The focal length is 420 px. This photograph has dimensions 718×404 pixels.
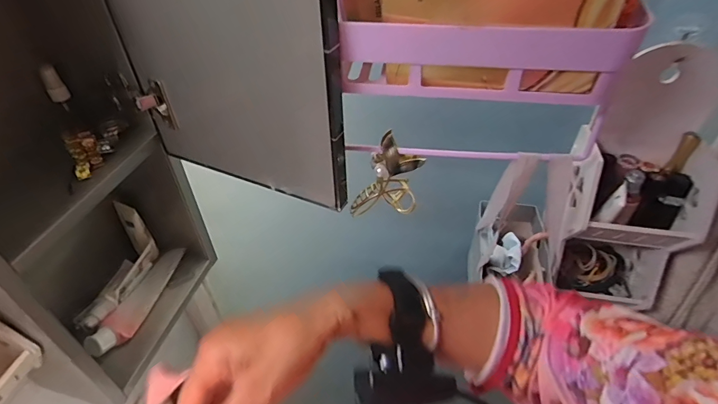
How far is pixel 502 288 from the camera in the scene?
345mm

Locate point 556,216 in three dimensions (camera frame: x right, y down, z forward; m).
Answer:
(0.218, 0.016, 0.470)

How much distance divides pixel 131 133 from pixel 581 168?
503 mm

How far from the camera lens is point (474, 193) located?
0.550 m

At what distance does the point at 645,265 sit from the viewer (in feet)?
1.692

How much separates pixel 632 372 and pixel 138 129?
1.697ft

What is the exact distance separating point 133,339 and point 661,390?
0.582 m

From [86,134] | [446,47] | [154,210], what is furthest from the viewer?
[154,210]

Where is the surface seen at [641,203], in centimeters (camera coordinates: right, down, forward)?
(30.1, 0.2, 45.4)

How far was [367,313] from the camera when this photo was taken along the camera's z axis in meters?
0.294

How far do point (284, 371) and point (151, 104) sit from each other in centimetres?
35.0

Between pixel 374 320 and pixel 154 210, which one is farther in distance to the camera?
pixel 154 210

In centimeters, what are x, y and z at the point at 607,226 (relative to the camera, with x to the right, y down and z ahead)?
(25.3, 2.5, 43.3)

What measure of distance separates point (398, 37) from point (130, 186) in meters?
0.460

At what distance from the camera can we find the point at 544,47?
1.029 ft

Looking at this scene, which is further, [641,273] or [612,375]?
[641,273]

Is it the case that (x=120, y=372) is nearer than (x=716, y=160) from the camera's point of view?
No

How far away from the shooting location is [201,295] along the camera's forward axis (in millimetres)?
843

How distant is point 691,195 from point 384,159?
309 mm

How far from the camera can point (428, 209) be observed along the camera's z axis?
60.5 cm

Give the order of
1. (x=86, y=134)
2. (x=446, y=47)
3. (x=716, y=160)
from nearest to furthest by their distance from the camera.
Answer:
1. (x=446, y=47)
2. (x=716, y=160)
3. (x=86, y=134)

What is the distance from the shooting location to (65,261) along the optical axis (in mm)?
667

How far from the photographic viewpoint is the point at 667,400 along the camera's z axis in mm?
229
